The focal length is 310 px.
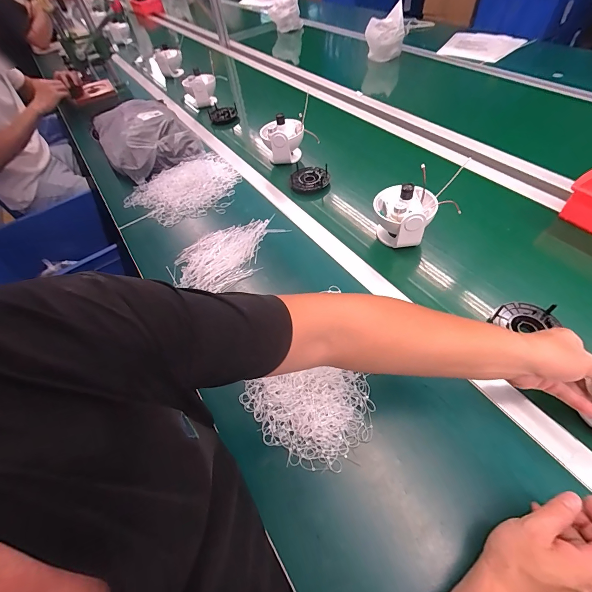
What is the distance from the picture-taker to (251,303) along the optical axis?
302 mm

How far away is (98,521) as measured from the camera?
0.175m

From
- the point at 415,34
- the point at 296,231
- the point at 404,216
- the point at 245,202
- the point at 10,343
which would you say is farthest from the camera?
the point at 415,34

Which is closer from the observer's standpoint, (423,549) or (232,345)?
(232,345)

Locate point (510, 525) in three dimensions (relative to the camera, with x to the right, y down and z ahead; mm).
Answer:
(218, 233, 314)

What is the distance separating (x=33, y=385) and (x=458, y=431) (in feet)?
1.546

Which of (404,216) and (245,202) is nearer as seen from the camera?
(404,216)

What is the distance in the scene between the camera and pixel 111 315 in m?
0.215

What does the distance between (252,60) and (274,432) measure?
1.600 m

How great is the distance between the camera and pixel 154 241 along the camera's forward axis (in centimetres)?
75.6

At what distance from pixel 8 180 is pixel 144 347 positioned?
1391mm

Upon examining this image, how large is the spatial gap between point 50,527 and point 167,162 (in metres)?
0.919

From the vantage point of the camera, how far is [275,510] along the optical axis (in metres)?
0.392

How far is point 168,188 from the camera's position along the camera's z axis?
31.85 inches

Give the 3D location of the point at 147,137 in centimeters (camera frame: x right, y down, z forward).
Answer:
(-42.2, -45.0, 87.9)

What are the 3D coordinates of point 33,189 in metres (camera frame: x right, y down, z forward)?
(-1.005, -0.409, 1.187)

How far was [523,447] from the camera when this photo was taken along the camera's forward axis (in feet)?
1.338

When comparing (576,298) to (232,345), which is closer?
(232,345)

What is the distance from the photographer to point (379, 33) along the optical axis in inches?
45.41

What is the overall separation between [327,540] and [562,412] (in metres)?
0.375

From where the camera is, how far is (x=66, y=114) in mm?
1200

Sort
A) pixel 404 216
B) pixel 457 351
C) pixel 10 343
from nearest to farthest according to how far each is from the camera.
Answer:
1. pixel 10 343
2. pixel 457 351
3. pixel 404 216

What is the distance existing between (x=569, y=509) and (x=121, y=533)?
0.403 meters
